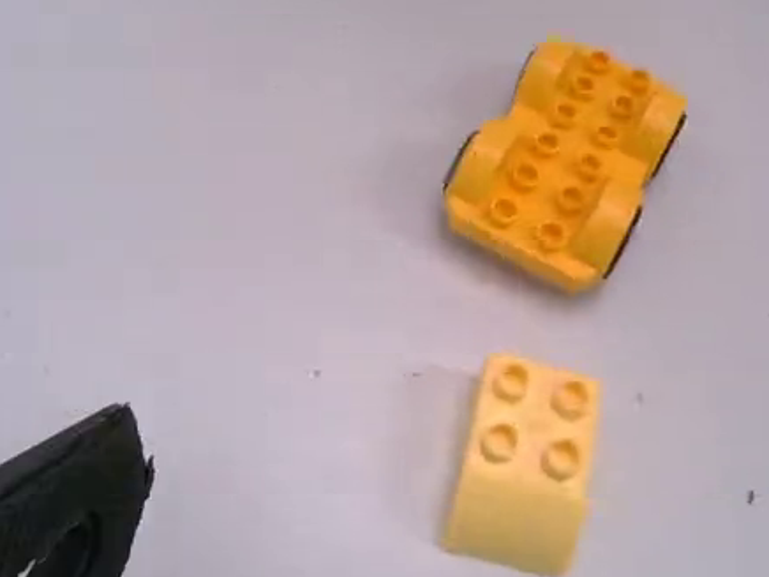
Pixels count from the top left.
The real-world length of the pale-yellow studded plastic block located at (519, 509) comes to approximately 51 millimetres.
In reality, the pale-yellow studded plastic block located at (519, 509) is 32 millimetres wide.
